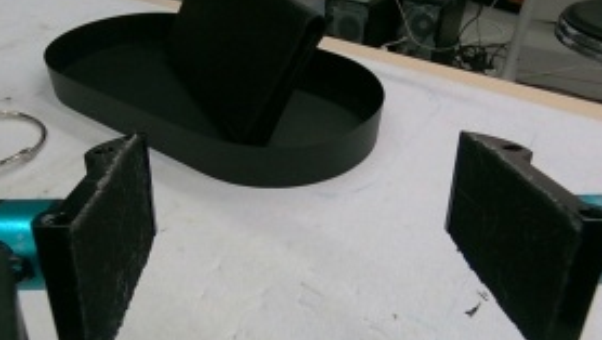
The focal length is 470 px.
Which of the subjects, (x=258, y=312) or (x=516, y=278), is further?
(x=258, y=312)

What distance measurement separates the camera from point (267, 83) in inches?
11.99

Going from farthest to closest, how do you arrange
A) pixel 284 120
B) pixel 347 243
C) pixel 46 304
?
pixel 284 120 → pixel 347 243 → pixel 46 304

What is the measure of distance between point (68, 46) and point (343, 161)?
285 millimetres

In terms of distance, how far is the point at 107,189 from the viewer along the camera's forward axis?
0.082m

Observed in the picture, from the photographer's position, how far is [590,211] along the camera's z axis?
0.256ft

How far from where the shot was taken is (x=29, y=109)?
14.18 inches

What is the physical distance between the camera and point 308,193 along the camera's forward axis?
0.939ft

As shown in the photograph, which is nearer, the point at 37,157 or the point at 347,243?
the point at 347,243

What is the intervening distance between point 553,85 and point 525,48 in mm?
377

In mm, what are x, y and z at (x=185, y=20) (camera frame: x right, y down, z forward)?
(-102, -130, 409)

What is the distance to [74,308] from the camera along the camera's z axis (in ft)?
0.235

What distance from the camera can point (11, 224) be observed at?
0.078m

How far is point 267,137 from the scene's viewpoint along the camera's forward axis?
31.9 cm

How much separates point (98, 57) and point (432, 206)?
33.7 centimetres

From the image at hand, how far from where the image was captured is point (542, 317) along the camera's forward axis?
0.084 m

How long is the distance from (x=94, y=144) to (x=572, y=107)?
1.210ft

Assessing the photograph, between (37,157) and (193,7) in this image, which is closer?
(37,157)

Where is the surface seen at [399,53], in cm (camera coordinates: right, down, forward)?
(35.3, -42.3, 176.0)

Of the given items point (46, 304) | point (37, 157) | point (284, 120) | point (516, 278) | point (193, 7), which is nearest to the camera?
point (516, 278)

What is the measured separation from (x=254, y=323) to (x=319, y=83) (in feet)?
0.785

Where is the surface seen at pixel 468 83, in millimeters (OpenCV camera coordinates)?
(150, -77, 439)
